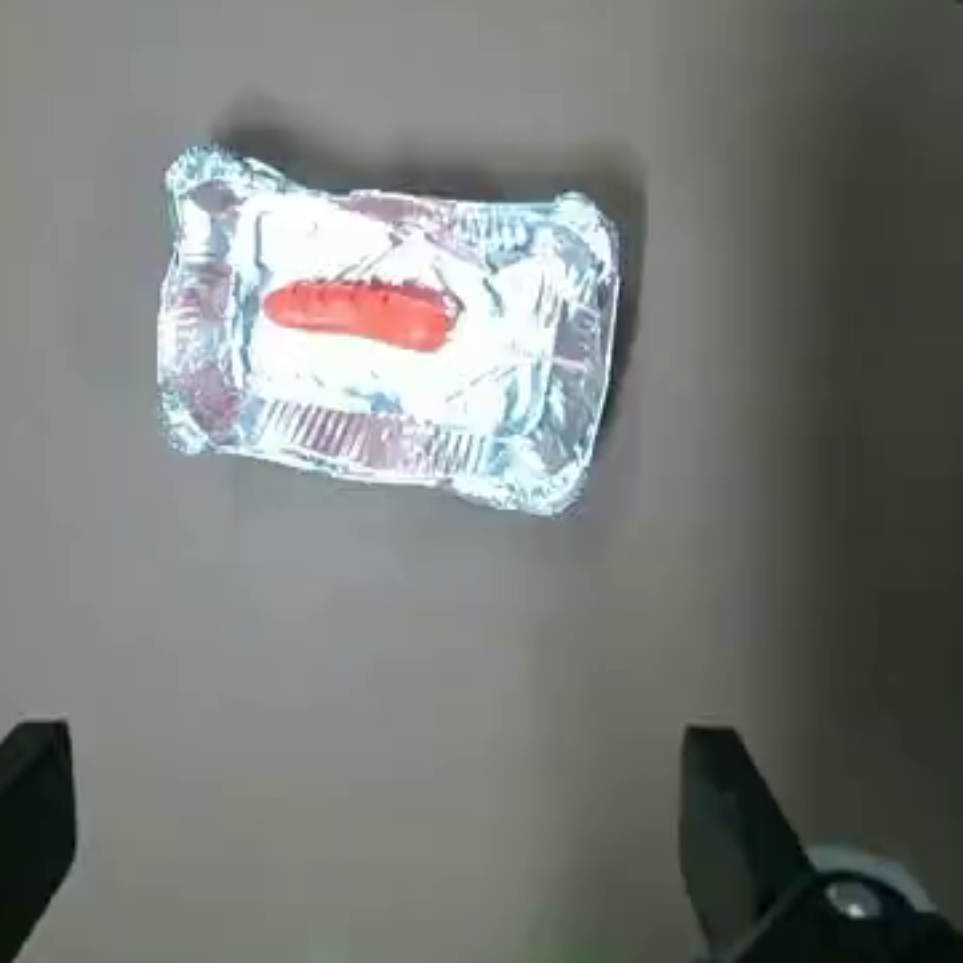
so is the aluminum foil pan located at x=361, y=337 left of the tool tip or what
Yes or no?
Yes.

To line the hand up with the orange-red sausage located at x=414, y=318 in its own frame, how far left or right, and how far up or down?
Left by 1.1 centimeters, up by 4.8 centimeters.

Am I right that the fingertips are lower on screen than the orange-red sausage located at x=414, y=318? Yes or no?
Yes.

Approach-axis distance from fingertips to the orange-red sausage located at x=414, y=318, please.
Approx. 38.2 centimeters.

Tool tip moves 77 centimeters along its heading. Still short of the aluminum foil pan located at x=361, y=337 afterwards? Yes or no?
No.

